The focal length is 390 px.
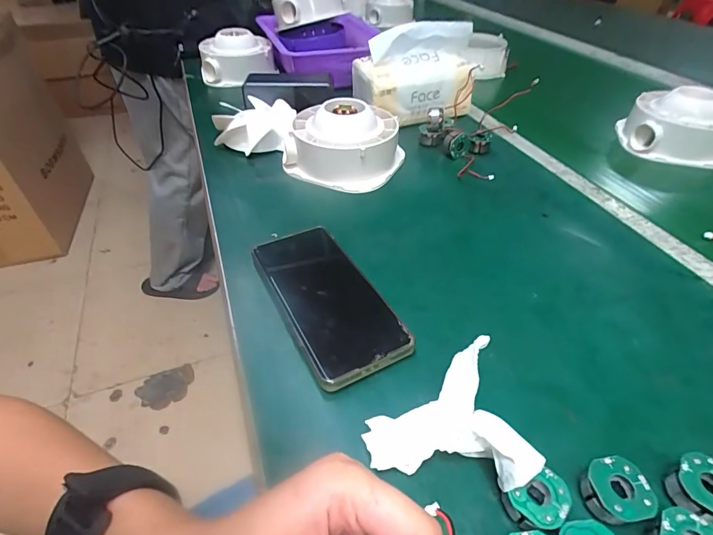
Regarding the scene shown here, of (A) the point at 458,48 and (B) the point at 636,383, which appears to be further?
(A) the point at 458,48

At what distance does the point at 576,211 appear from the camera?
427 millimetres

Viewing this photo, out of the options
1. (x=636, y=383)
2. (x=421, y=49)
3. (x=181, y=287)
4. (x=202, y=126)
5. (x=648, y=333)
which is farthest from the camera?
(x=181, y=287)

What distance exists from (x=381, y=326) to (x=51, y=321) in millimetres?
1607

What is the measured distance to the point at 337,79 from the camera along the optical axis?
26.91 inches

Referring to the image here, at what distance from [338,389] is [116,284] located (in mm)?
1501

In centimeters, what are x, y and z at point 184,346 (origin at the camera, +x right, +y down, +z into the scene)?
(-54.8, 25.3, 125.2)

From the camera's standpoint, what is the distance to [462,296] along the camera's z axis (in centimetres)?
33.5

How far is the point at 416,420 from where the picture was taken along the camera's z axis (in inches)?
9.17

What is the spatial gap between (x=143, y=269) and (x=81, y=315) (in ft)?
0.859

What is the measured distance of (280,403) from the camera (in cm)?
26.7

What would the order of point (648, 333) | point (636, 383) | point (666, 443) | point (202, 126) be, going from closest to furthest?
point (666, 443) → point (636, 383) → point (648, 333) → point (202, 126)

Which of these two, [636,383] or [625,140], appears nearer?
[636,383]

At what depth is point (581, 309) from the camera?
330 mm

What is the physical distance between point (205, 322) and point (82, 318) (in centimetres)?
51.5

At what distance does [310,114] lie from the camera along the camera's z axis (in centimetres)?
48.2

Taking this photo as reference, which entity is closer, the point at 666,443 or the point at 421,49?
the point at 666,443

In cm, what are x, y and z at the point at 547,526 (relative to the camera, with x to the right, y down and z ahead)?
(9.6, 13.0, 19.7)

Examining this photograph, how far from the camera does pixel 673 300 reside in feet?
1.093

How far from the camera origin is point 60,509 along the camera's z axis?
17.8cm

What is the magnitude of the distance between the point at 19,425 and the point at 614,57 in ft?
3.398

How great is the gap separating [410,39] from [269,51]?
0.966ft

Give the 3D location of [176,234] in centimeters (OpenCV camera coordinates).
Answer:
(-58.4, -10.8, 127.4)
